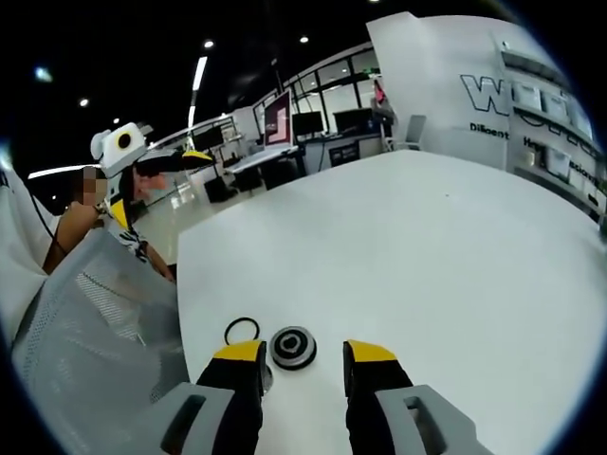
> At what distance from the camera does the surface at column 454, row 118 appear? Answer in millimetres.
Looks like 1241 mm.
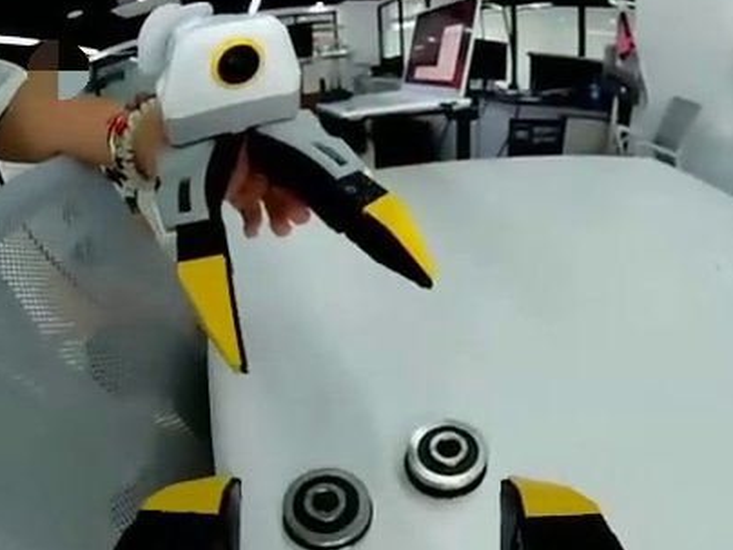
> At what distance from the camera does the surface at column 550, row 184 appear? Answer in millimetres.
Looks like 593 mm.
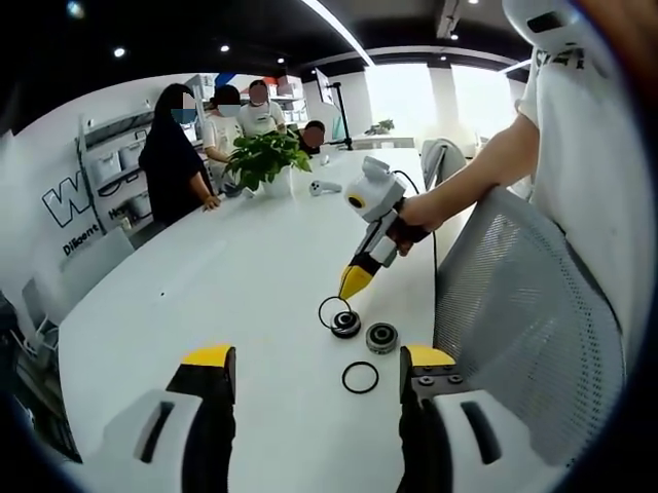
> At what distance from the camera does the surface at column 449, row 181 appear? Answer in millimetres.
Looks like 278 mm.
